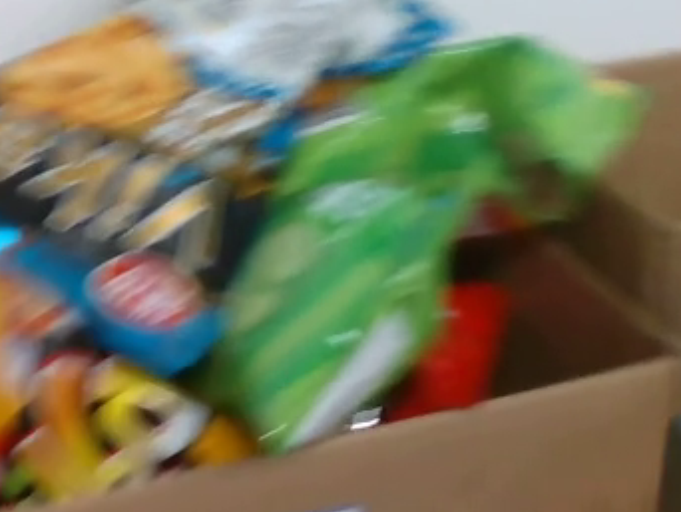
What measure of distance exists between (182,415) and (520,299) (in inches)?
7.78

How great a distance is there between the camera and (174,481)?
417mm

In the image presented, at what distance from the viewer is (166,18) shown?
0.477 metres

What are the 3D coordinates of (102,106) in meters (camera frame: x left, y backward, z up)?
(0.089, -0.444, 0.056)

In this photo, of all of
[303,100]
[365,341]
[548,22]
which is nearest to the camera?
[365,341]

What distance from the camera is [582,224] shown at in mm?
552

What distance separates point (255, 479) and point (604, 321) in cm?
18.3

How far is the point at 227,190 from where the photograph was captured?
438 mm

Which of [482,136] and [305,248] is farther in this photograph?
[482,136]

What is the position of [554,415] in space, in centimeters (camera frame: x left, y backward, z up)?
(-8.1, -46.7, -6.0)

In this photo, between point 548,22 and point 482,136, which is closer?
point 482,136

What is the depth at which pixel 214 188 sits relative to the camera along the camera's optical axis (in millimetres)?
435

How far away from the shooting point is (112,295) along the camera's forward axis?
0.435 metres

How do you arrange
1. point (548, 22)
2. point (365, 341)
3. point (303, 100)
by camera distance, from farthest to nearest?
point (548, 22)
point (303, 100)
point (365, 341)

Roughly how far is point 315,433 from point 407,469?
0.166 ft

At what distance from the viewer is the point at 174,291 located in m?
0.436

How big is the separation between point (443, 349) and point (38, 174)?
0.175m

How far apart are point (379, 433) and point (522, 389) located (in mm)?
169

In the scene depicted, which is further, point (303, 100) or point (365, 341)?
point (303, 100)

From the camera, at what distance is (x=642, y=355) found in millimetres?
507

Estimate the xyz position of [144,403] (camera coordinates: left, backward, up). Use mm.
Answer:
(73, -448, -55)

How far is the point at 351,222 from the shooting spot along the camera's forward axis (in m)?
0.429

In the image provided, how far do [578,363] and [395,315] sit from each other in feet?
0.524
